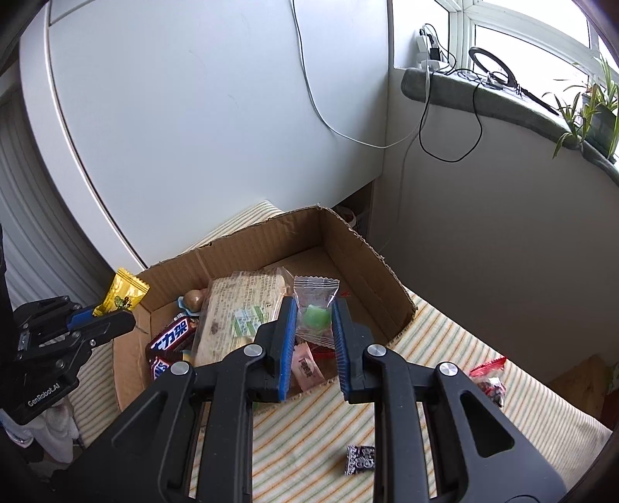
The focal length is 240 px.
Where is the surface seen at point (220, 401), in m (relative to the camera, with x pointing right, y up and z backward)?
(-0.026, -0.045, -0.053)

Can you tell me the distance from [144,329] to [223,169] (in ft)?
0.795

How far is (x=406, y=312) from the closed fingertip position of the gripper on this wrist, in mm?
90

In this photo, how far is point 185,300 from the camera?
0.229m

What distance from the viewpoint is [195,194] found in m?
0.308

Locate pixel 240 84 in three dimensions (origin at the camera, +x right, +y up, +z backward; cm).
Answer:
(-9.7, 21.8, -26.2)

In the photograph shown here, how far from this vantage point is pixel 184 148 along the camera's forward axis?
261 mm

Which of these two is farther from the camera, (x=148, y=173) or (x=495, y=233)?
(x=495, y=233)

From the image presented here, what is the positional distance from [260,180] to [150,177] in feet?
0.601

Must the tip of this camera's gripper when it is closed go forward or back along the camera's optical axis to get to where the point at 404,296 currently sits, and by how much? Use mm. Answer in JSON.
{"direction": "forward", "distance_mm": 46}

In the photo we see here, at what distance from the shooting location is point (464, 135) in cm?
40.5

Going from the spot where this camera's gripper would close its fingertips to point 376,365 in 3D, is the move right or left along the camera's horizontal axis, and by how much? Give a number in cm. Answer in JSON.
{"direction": "right", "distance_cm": 2.1}

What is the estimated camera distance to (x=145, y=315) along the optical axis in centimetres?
23.0

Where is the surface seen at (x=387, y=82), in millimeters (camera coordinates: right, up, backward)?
(185, 396, -463)

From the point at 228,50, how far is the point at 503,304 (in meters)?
0.831

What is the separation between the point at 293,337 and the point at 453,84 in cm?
55.6

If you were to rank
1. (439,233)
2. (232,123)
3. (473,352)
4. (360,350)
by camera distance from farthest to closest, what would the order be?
(439,233)
(232,123)
(473,352)
(360,350)

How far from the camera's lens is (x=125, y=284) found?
12.9 centimetres

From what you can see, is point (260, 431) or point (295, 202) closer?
point (260, 431)

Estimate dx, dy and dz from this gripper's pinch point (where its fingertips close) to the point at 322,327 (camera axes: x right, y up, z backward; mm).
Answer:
(5, -7, 9)

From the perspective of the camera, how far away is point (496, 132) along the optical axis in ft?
1.119

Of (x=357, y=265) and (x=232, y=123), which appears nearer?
(x=357, y=265)

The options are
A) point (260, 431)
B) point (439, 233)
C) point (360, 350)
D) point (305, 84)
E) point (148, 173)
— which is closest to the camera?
point (360, 350)

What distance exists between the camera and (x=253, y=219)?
13.98 inches

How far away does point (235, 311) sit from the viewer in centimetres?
20.4

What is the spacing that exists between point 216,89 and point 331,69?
8.74 inches

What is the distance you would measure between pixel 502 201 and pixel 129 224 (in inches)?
27.36
